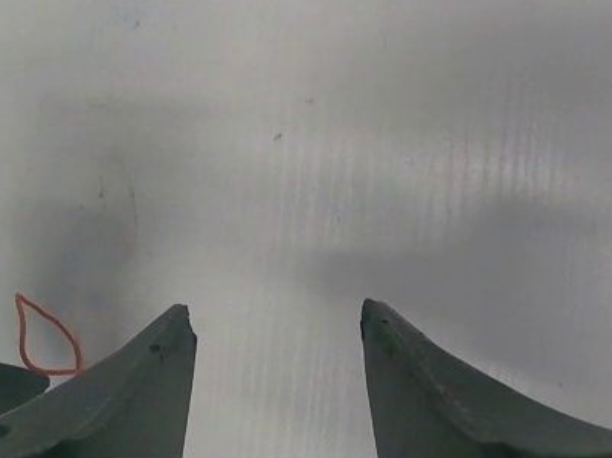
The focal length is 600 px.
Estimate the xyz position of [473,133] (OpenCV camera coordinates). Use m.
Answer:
(0.050, -0.028, 0.179)

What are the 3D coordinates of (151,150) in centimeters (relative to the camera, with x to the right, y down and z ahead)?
(-6.0, -3.1, 23.1)

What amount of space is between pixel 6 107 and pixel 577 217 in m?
0.239

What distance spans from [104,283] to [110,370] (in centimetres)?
15.7

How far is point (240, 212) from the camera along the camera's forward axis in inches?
8.48

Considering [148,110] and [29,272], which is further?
[29,272]

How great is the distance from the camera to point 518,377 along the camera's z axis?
178 mm

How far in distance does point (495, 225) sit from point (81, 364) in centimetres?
18.4

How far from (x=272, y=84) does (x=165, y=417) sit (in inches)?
5.09

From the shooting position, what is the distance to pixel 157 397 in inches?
4.10

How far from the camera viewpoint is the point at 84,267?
9.90 inches

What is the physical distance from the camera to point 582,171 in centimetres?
16.7

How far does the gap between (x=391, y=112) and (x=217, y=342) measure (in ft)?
0.347

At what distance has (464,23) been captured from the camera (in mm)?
178

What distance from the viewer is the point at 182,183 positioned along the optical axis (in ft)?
0.740

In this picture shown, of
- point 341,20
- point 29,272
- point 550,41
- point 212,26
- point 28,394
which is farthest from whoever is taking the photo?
point 29,272

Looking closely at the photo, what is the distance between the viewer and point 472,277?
18.2 cm

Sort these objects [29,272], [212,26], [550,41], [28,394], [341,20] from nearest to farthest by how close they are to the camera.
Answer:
[550,41], [341,20], [212,26], [28,394], [29,272]

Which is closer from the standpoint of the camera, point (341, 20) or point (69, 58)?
point (341, 20)

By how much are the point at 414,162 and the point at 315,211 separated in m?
0.037

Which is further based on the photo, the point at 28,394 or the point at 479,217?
the point at 28,394

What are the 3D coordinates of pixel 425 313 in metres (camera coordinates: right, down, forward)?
(0.037, 0.027, 0.189)

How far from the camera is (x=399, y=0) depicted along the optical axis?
18.6cm
